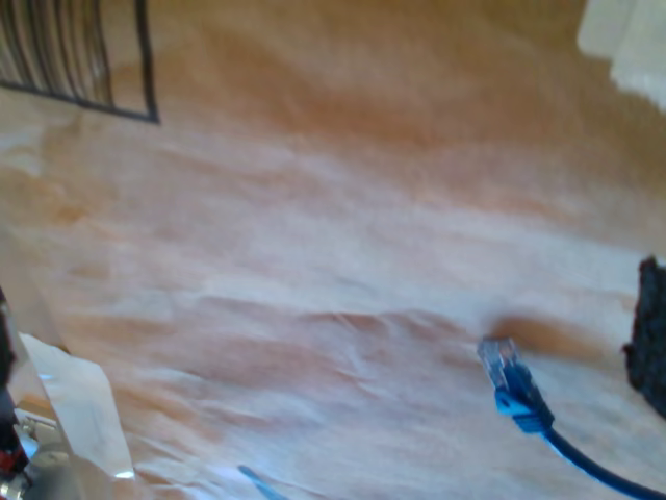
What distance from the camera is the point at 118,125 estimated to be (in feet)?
0.607

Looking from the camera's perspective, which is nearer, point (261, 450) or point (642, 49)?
point (642, 49)

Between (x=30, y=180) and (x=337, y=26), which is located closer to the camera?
(x=337, y=26)

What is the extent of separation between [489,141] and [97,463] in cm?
36.0

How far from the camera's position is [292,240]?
7.95 inches

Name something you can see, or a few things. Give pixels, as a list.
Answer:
- clear plug [505, 365]

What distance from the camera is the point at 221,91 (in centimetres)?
16.3

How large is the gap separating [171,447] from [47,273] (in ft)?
0.447

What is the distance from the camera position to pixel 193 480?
1.244 feet

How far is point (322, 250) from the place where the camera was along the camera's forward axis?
201mm

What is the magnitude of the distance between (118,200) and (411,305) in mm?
105

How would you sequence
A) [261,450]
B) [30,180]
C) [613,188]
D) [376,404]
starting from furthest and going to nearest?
[261,450] → [376,404] → [30,180] → [613,188]

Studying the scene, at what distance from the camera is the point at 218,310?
25.7 cm

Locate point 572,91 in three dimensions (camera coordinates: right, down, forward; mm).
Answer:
(51, -35, 136)

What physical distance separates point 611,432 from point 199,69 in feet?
0.600

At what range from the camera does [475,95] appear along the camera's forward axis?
0.143 m

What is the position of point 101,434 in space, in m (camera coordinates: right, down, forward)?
(-0.137, 0.108, 0.383)

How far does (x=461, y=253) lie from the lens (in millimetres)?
182
